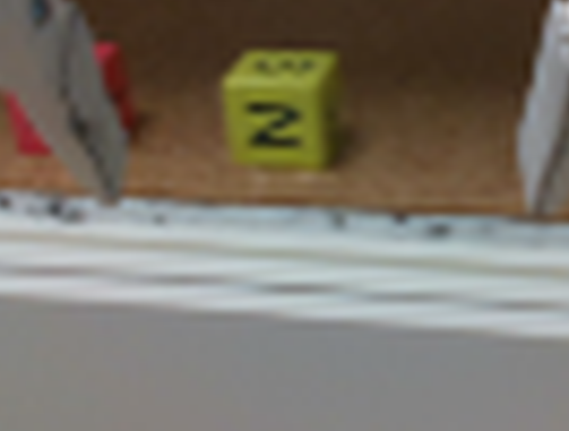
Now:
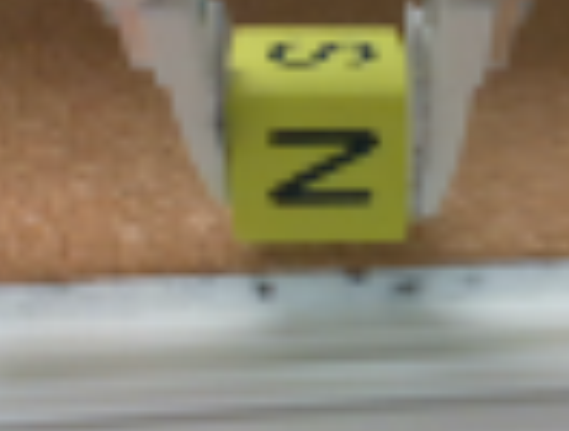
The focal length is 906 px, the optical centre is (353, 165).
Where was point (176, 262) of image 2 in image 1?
[281, 203]
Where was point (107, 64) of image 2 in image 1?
hidden
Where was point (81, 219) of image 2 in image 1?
[233, 174]
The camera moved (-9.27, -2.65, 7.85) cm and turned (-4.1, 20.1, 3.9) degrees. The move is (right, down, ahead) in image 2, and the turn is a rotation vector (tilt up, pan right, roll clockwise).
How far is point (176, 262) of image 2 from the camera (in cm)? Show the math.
In image 1: (281, 203)
Lens distortion: small
With the camera's turn undone = (281, 203) rotated by (4.1, -20.1, -3.9) degrees = (-61, 155)
Shift in x = -61 − 176 = -237 px
Pixels from centre = -61 − 353 = -414 px
Depth = (focal length × move right − pixels from centre × move ahead) / shift = (906 × (-9.27) − (-414) × 7.85) / (-237) = (-8398.62 − (-3249.9)) / (-237) = -5148.72 / (-237) = 21.7 cm
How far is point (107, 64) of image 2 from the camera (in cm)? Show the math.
In image 1: hidden, so can't triangulate
Estimated depth ≈ 29.8 cm
